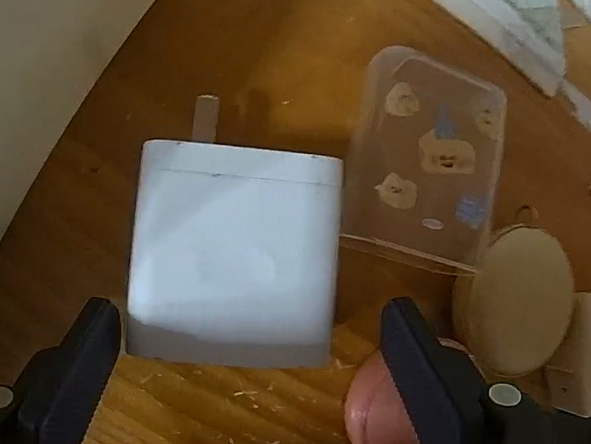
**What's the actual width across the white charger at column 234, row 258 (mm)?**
51 mm

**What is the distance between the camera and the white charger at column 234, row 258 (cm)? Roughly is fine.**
11 cm

